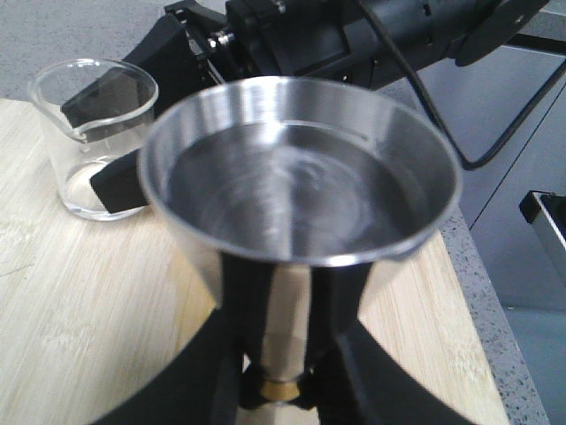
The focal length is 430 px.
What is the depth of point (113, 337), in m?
0.178
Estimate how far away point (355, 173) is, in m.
0.105
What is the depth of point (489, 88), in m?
0.821
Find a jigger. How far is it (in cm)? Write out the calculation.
Location: (292, 186)
Endpoints: (284, 78), (284, 405)
Span in pixels = 405 - 78 = 327 px
True span ≈ 7.8 cm
Depth = focal length × true span / span in pixels = 430 × 7.8 / 327 = 10.3 cm
